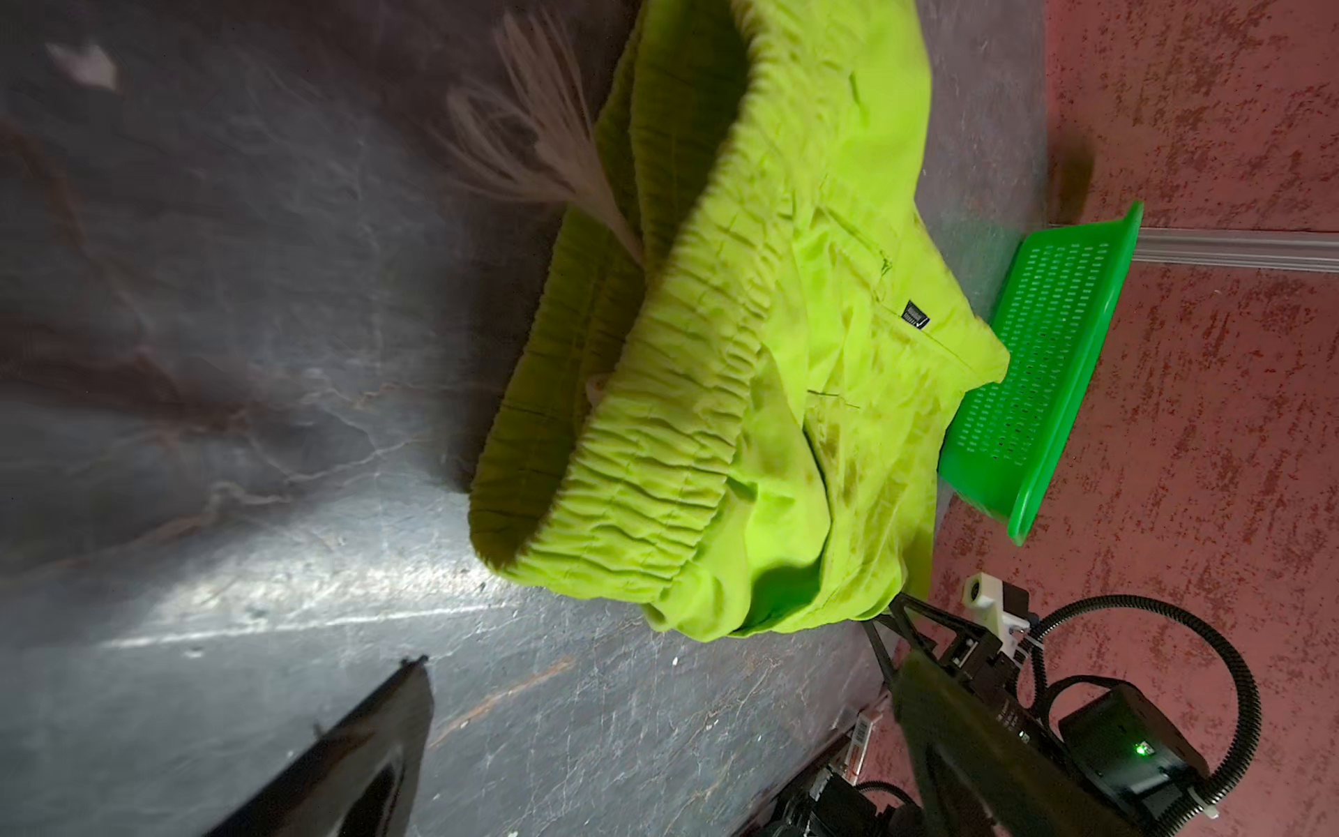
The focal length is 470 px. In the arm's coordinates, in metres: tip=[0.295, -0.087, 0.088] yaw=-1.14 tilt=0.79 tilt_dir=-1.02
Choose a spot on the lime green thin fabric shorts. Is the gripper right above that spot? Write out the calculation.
Lime green thin fabric shorts: at (727, 498)
Spot straight below the gripper: (561, 596)
Gap right in the picture ≈ 0.046 m
Gap up in the picture ≈ 0.013 m
Picture right, in the arm's axes = (cos(yaw), sin(yaw)) = (cos(-1.14), sin(-1.14)) = (0.418, -0.909)
Picture up, in the arm's axes = (-sin(yaw), cos(yaw)) = (0.909, 0.418)
Move = gap right × picture right + gap up × picture up = 0.046 × (0.418, -0.909) + 0.013 × (0.909, 0.418) = (0.031, -0.036) m
New position = tip + move = (0.295, -0.087) + (0.031, -0.036) = (0.326, -0.123) m
Distance to move = √(0.031² + (-0.036)²) = 0.048 m
Lined up (within 0.02 m)? 0.048 ≥ 0.02, so no
